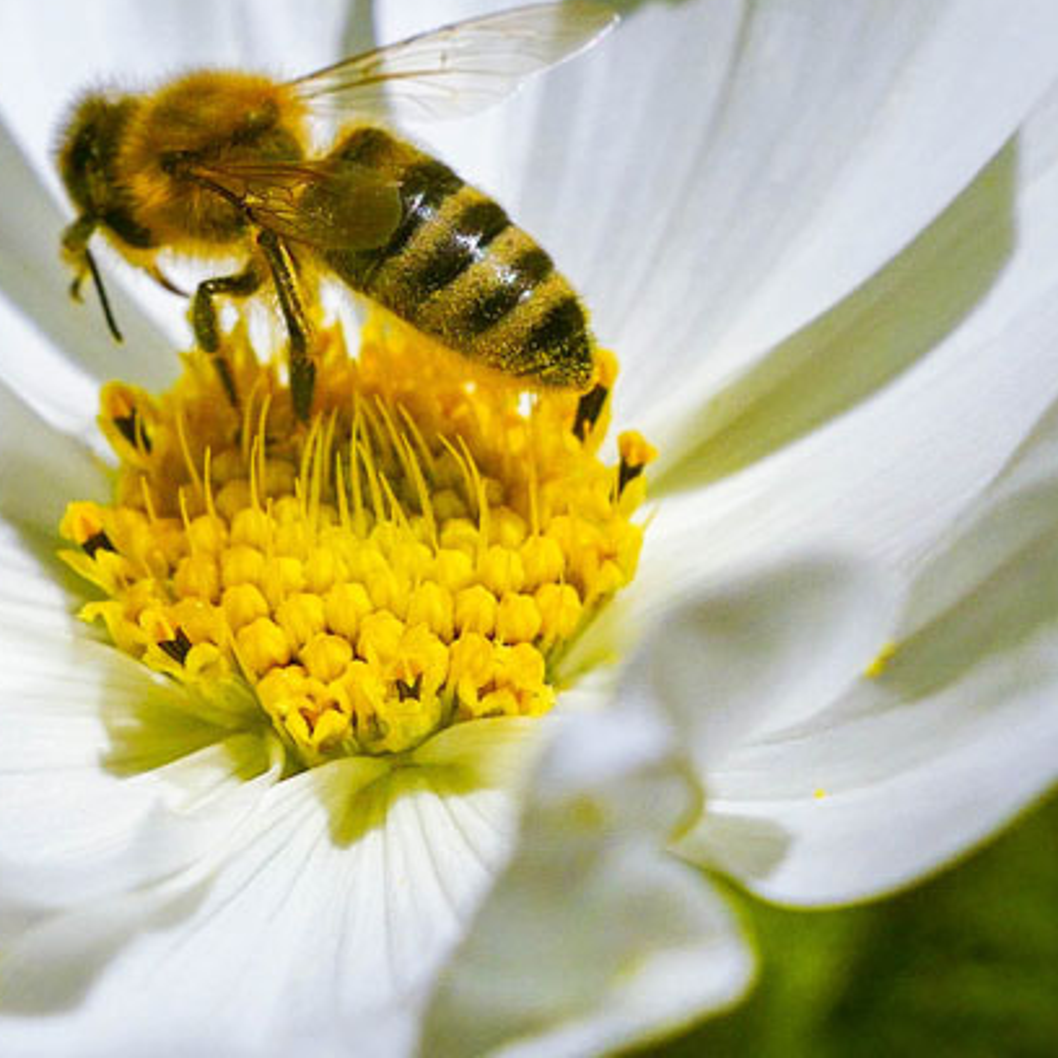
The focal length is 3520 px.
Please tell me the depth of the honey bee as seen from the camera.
It's about 7.8 cm away.
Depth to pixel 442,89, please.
Looks like 8.4 cm.
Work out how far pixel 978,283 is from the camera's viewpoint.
It's about 7.8 cm away.
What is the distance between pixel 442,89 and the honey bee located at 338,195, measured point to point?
Just about 0.7 cm.
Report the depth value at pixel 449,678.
Roughly 7.6 cm from the viewpoint.
